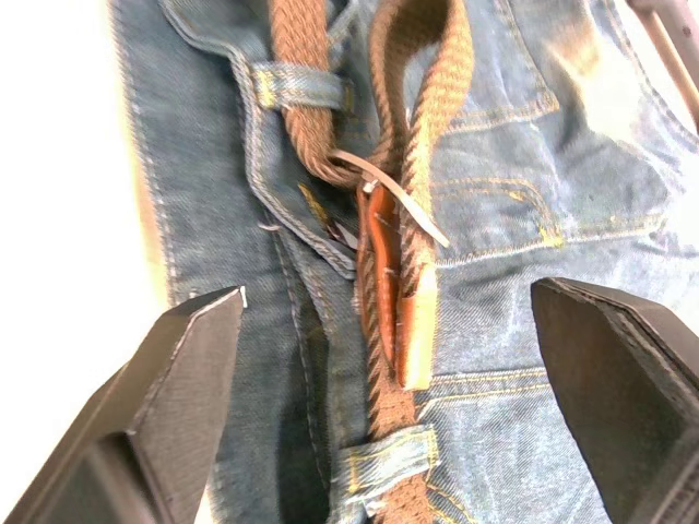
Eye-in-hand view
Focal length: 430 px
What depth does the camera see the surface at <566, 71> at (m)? Around 0.291 metres.
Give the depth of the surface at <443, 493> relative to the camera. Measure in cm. Maybe 16.8 centimetres.
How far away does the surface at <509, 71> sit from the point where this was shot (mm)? It's about 274 millimetres away.
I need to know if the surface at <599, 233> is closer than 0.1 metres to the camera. nope
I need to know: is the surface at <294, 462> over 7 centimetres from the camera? yep
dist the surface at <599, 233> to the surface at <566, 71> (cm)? About 11.7 centimetres.
